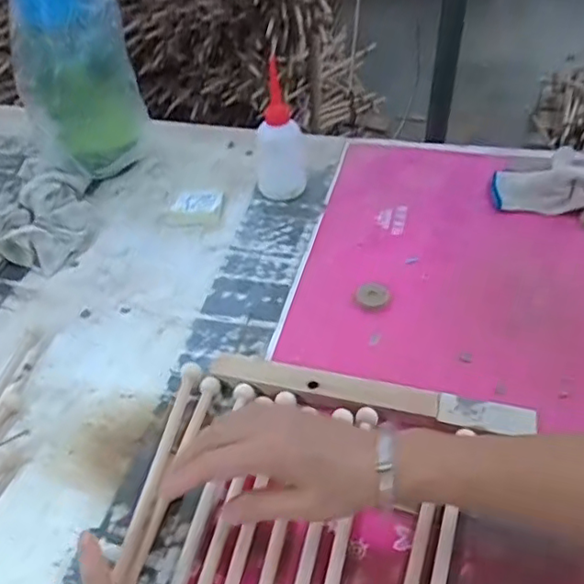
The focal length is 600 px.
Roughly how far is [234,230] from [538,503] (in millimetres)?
475

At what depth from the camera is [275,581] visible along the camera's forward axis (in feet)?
1.44

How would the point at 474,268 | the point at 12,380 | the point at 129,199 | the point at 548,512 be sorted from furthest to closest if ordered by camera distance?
the point at 129,199
the point at 474,268
the point at 12,380
the point at 548,512

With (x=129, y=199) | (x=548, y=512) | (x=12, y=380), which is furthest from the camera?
(x=129, y=199)

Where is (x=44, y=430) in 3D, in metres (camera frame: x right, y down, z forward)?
(-0.226, 0.126, 0.546)

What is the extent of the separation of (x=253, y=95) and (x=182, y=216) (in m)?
0.64

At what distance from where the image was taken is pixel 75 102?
2.473ft

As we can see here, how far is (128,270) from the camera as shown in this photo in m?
0.70

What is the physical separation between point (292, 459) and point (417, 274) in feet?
1.07

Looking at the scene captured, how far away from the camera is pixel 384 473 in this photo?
1.259 feet

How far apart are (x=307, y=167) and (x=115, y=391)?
38.8 cm

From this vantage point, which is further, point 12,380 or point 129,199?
point 129,199

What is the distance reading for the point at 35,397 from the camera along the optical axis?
1.863 ft

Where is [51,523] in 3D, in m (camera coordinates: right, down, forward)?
(-0.194, 0.188, 0.484)

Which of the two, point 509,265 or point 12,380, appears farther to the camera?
point 509,265

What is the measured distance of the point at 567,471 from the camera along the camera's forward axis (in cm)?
37.2

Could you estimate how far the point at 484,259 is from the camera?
656mm

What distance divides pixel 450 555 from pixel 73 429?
0.34 meters

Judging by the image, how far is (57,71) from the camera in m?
0.72

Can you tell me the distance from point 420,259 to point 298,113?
3.313 feet

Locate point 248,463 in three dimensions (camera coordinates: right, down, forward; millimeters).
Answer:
(-29, 114, 397)

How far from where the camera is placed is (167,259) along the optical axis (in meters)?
0.72

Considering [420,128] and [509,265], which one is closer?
[509,265]
